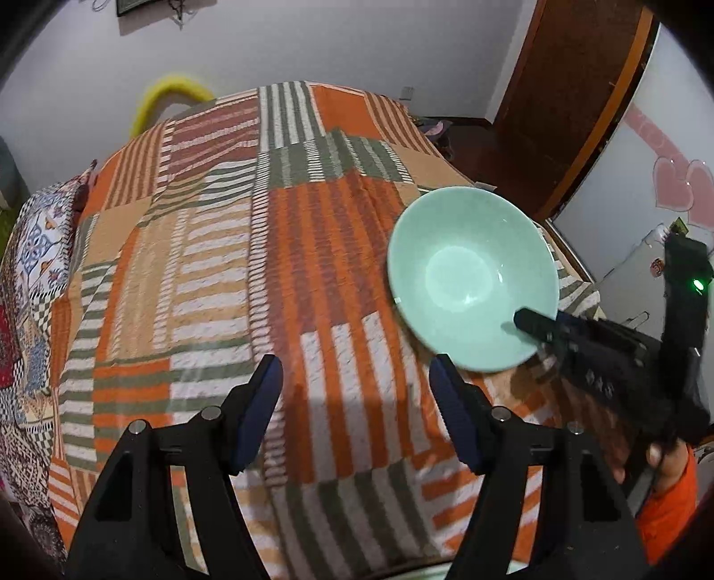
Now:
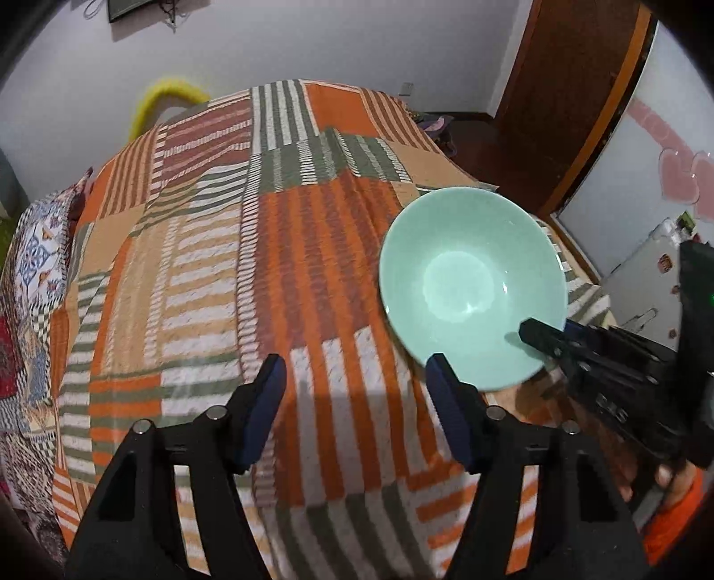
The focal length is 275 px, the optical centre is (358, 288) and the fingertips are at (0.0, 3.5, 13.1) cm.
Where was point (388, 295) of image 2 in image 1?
[396, 284]
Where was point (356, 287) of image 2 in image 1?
[364, 277]
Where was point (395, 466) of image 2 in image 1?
[401, 444]
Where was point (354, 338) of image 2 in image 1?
[362, 323]
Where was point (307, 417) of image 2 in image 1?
[316, 397]
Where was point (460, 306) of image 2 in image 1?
[460, 296]
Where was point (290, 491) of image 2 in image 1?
[300, 469]
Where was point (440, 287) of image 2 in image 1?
[441, 279]
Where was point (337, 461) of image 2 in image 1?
[347, 439]
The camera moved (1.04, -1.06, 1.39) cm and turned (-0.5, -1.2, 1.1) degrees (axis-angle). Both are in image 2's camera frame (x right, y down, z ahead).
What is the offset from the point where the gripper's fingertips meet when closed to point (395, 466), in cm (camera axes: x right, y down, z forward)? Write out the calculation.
In image 1: (401, 444)
Lens distortion: too large to triangulate
Depth ~ 14.7 cm
Right of the camera ~ 2.4 cm
Down from the camera ~ 11.2 cm
Offset = (right, down, depth) - fingertips = (2.4, 11.2, 14.7) - (0.0, 3.5, 13.1) = (2.4, 7.7, 1.6) cm
Between the fingers? no
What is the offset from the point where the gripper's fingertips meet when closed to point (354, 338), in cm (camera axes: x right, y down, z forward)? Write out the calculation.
In image 1: (362, 323)
Lens distortion: small
With the camera's turn undone = (362, 323) rotated by (0.5, 1.2, -1.1) degrees = (368, 320)
Disparity in y = 320 - 338 = -18 px
Pixels from centre = 320 - 288 = 32 px
Depth = (focal length * move down - pixels from centre * move ahead) / disparity = (275 * (-1.06) - 32 * 1.39) / (-18) = (-291.5 - 44.48) / (-18) = -335.98 / (-18) = 18.7 cm
Right of the camera = (x - centre x) * depth / focal length = (354 - 358) * 18.7 / 275 = -0.3 cm
Down from the camera = (y - centre y) * depth / focal length = (338 - 288) * 18.7 / 275 = 3.4 cm
Offset = (right, down, depth) - fingertips = (-0.3, 3.4, 18.7) - (0.0, 3.5, 13.1) = (-0.3, -0.1, 5.6) cm
Between the fingers? no
